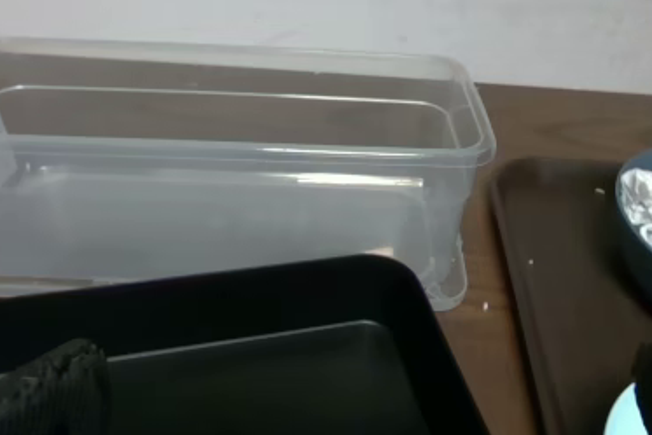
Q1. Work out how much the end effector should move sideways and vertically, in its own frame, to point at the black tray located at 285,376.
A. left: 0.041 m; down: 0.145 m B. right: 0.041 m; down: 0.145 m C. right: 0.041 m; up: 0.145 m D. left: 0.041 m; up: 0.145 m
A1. A

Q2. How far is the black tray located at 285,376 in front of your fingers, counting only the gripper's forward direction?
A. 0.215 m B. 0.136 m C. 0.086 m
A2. B

